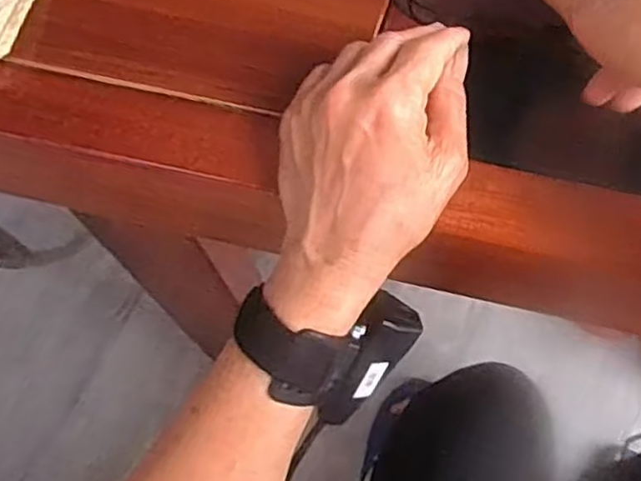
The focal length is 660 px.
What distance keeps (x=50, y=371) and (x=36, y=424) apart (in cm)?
7.0

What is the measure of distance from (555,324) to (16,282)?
32.30 inches

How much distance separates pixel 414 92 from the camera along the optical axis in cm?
30.1

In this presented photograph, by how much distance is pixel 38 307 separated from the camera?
3.671ft

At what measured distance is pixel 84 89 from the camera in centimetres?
46.0

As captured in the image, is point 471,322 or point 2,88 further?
point 471,322

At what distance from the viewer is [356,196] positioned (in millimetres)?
313

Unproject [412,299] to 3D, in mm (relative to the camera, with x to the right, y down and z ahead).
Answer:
(156, 91, 1092)

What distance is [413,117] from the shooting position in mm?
300

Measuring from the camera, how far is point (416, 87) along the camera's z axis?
11.91 inches

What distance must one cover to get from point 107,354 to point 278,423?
0.819 meters

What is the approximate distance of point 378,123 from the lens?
298 millimetres

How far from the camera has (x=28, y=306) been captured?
1.123 metres

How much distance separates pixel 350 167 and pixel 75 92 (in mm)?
237

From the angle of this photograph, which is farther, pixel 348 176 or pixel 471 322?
pixel 471 322

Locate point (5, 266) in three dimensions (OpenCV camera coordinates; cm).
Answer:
(-46.1, 2.5, 113.8)

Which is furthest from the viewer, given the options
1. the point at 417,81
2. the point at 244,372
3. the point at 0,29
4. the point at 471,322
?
the point at 471,322

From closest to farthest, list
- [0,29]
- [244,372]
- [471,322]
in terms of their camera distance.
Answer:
[244,372] → [0,29] → [471,322]

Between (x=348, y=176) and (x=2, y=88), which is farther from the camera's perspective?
(x=2, y=88)

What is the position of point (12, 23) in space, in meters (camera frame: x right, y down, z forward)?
(-0.178, -0.132, 0.417)

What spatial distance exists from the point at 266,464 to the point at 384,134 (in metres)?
0.164

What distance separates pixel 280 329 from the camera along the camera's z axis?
329mm

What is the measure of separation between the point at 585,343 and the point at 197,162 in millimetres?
688
